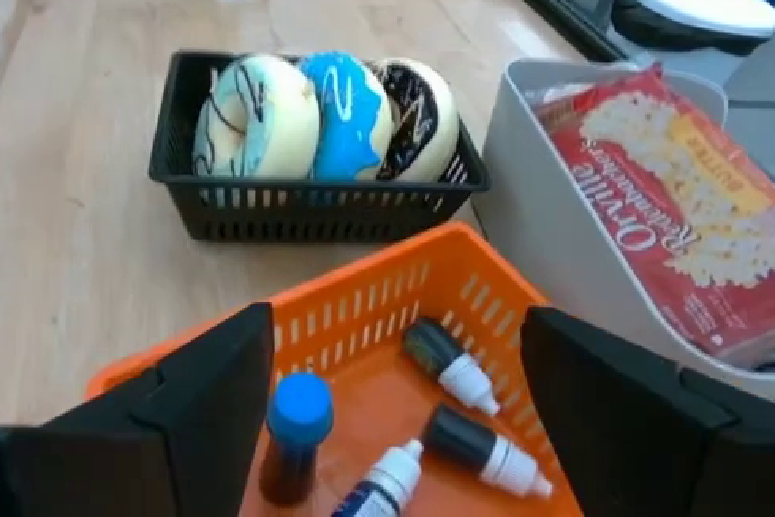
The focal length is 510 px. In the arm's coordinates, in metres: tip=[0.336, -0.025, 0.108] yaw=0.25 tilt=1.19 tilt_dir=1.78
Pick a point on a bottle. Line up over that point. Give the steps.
Bottle: pixel (432, 348)
Spot straight below the gripper: (349, 488)
Gap right in the picture ≈ 0.034 m
Gap up in the picture ≈ 0.056 m
Picture right, in the arm's axes = (cos(yaw), sin(yaw)) = (cos(0.25), sin(0.25)) = (0.969, 0.247)
Picture up, in the arm's axes = (-sin(yaw), cos(yaw)) = (-0.247, 0.969)
Move = gap right · picture right + gap up · picture up = 0.034 · (0.969, 0.247) + 0.056 · (-0.247, 0.969) = (0.019, 0.063) m
Target = tip + move = (0.336, -0.025) + (0.019, 0.063) = (0.355, 0.038) m
Distance to move = √(0.019² + 0.063²) = 0.066 m
Lined up already (within 0.02 m)? 0.066 ≥ 0.02, so no
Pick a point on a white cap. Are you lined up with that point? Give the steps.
White cap: pixel (394, 471)
Spot straight below the gripper: (349, 488)
Gap right in the picture ≈ 0.015 m
Gap up in the picture ≈ 0.006 m
Picture right, in the arm's axes = (cos(yaw), sin(yaw)) = (cos(0.25), sin(0.25)) = (0.969, 0.247)
Picture up, in the arm's axes = (-sin(yaw), cos(yaw)) = (-0.247, 0.969)
Move = gap right · picture right + gap up · picture up = 0.015 · (0.969, 0.247) + 0.006 · (-0.247, 0.969) = (0.013, 0.010) m
Target = tip + move = (0.336, -0.025) + (0.013, 0.010) = (0.349, -0.015) m
Distance to move = √(0.013² + 0.010²) = 0.016 m
Lined up (within 0.02 m)? 0.016 < 0.02, so yes
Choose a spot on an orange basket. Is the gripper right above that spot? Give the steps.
Orange basket: pixel (440, 277)
Spot straight below the gripper: (349, 488)
Gap right in the picture ≈ 0.035 m
Gap up in the picture ≈ 0.078 m
Picture right, in the arm's axes = (cos(yaw), sin(yaw)) = (cos(0.25), sin(0.25)) = (0.969, 0.247)
Picture up, in the arm's axes = (-sin(yaw), cos(yaw)) = (-0.247, 0.969)
Move = gap right · picture right + gap up · picture up = 0.035 · (0.969, 0.247) + 0.078 · (-0.247, 0.969) = (0.015, 0.084) m
Target = tip + move = (0.336, -0.025) + (0.015, 0.084) = (0.351, 0.059) m
Distance to move = √(0.015² + 0.084²) = 0.085 m
Lined up (within 0.02 m)? 0.085 ≥ 0.02, so no
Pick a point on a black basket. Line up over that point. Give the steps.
Black basket: pixel (236, 209)
Spot straight below the gripper: (349, 488)
Gap right in the picture ≈ -0.053 m
Gap up in the picture ≈ 0.108 m
Picture right, in the arm's axes = (cos(yaw), sin(yaw)) = (cos(0.25), sin(0.25)) = (0.969, 0.247)
Picture up, in the arm's axes = (-sin(yaw), cos(yaw)) = (-0.247, 0.969)
Move = gap right · picture right + gap up · picture up = -0.053 · (0.969, 0.247) + 0.108 · (-0.247, 0.969) = (-0.078, 0.092) m
Target = tip + move = (0.336, -0.025) + (-0.078, 0.092) = (0.258, 0.067) m
Distance to move = √((-0.078)² + 0.092²) = 0.121 m
Lined up already (within 0.02 m)? 0.121 ≥ 0.02, so no
